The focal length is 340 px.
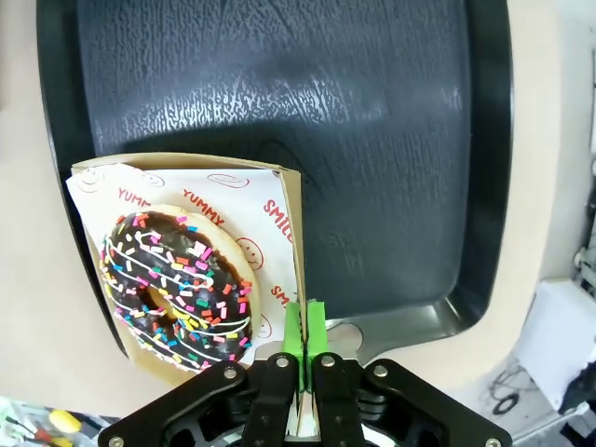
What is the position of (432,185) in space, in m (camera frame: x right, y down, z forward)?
(0.092, -0.031, 0.218)

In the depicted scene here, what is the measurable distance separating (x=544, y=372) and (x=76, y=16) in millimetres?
1962

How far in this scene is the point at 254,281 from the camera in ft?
0.494

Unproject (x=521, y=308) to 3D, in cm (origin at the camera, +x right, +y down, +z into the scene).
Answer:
(22.3, 7.7, 28.0)

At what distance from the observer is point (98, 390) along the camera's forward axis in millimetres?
282

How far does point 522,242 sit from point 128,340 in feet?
1.024

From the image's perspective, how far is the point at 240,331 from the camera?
0.514ft

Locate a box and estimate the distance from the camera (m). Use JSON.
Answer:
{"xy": [276, 200], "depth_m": 0.134}

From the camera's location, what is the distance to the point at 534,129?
0.209 m

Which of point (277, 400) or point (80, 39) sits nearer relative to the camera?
point (277, 400)

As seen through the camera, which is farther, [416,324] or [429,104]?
[416,324]

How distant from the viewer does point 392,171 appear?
0.693ft

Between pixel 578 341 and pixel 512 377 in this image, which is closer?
pixel 578 341

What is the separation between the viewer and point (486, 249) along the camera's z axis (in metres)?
0.221

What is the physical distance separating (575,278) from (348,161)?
1.891 m

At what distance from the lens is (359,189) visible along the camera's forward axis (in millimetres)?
214

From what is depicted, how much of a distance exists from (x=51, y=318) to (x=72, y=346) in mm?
35

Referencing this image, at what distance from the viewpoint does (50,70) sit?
5.77 inches
